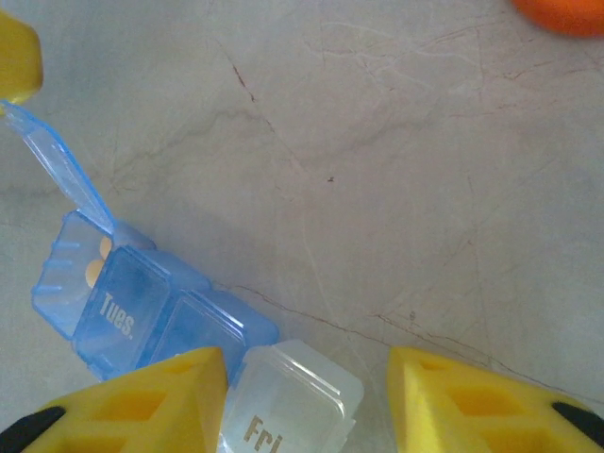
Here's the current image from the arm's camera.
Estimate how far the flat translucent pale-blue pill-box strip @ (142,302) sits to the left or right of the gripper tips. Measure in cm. Probably 4.7 centimetres left.
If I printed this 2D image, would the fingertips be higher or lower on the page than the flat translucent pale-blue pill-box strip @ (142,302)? In the 2D image, the fingertips appear lower than the flat translucent pale-blue pill-box strip @ (142,302).
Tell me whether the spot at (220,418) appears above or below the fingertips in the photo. In the photo, the spot at (220,418) is below the fingertips.
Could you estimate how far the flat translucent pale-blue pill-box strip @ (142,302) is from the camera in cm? The camera is 10.8 centimetres from the flat translucent pale-blue pill-box strip @ (142,302).
